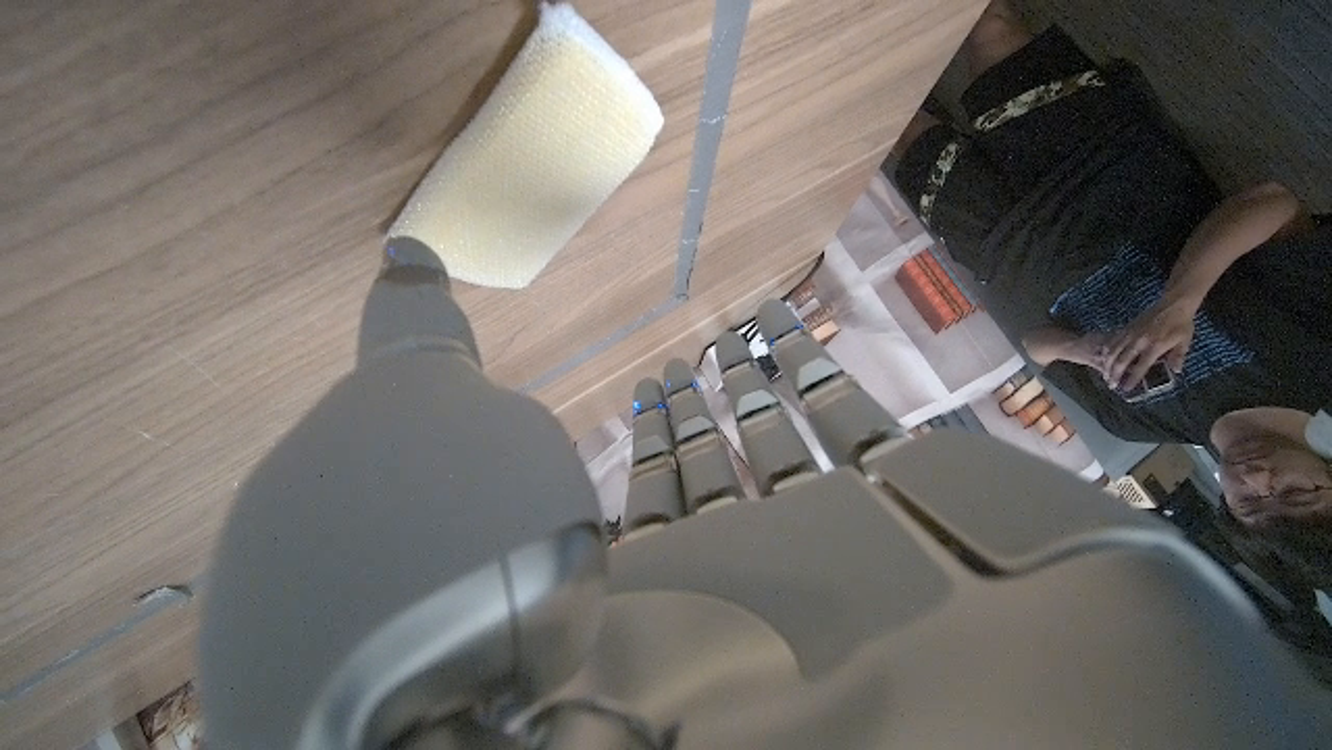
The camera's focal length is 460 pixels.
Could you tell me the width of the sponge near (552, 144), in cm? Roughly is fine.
Roughly 6 centimeters.
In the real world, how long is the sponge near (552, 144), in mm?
close to 105 millimeters
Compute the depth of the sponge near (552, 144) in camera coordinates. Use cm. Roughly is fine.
About 18 centimeters from the camera.
